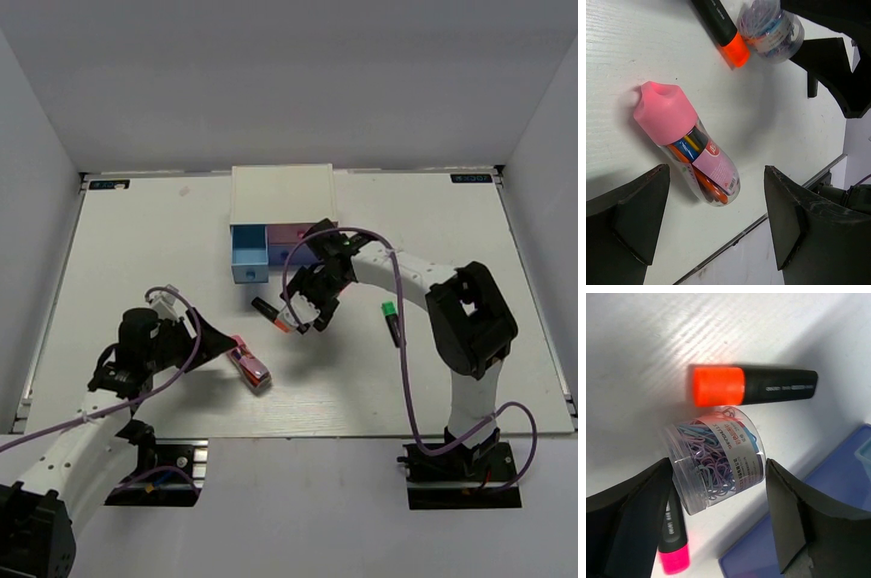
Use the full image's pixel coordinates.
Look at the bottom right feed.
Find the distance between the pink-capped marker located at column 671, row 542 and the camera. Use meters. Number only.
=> 0.196
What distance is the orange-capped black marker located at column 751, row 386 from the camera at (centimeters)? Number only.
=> 16.4
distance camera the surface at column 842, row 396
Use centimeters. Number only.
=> 22.9
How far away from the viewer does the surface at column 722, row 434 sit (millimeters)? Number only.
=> 134
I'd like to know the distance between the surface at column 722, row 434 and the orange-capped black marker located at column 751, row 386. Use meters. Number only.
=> 0.050
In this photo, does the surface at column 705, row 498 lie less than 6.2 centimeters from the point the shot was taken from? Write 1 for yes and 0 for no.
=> 0
